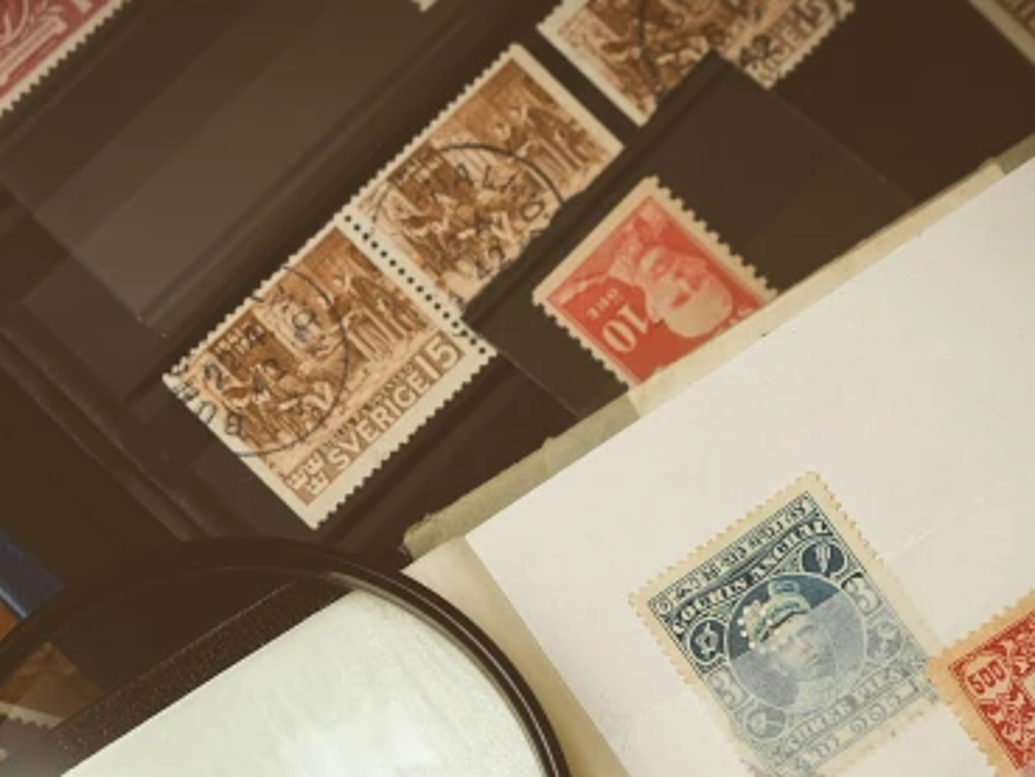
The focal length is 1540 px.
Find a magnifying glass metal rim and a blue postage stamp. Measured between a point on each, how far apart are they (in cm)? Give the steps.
Magnifying glass metal rim: at (147, 579), depth ~ 13.9 cm
Blue postage stamp: at (795, 638), depth ~ 16.6 cm
Difference in the image plane ~ 6.5 cm
Depth difference = 16.6 - 13.9 = 2.7 cm
Distance = sqrt(difference in the image plane**2 + depth difference**2) = sqrt(6.5**2 + 2.7**2) = 7.0 cm
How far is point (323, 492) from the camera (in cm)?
21.2
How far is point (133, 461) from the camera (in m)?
0.209
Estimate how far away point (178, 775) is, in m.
0.154
